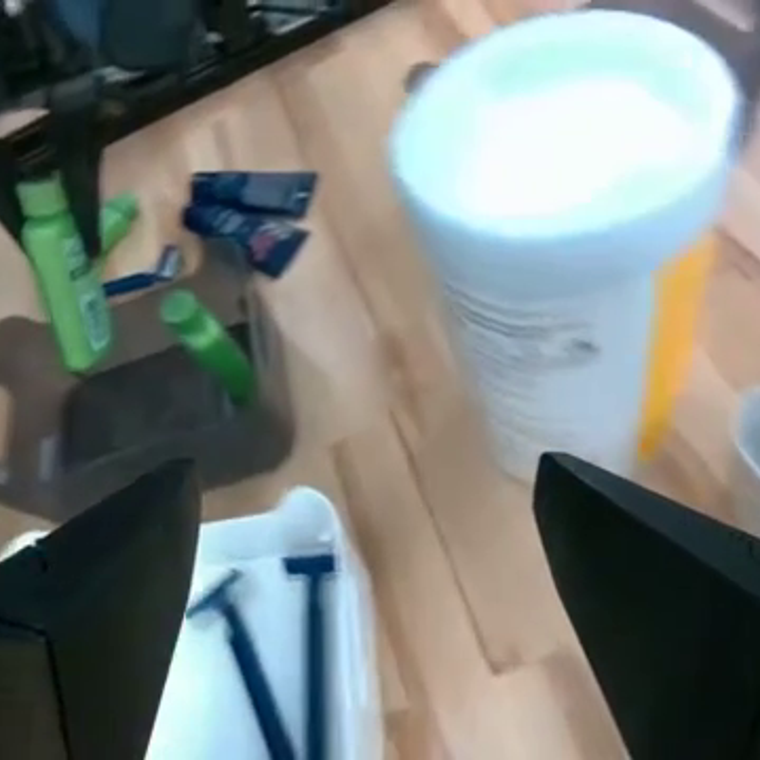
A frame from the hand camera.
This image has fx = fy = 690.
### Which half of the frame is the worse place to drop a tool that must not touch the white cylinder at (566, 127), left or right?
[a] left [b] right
b

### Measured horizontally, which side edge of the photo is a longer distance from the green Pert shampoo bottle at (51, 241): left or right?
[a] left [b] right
b

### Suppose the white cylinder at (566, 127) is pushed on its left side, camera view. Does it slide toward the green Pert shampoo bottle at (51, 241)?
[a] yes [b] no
b

